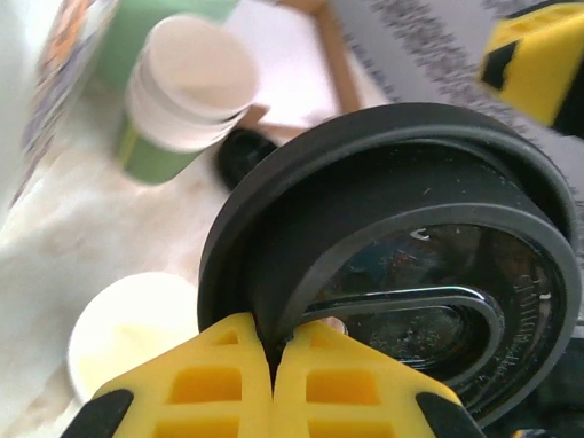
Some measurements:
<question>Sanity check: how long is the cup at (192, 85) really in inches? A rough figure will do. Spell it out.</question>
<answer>six inches</answer>
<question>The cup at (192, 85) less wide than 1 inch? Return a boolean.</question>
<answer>false</answer>
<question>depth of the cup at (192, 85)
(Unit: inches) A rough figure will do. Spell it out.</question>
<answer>thirteen inches</answer>
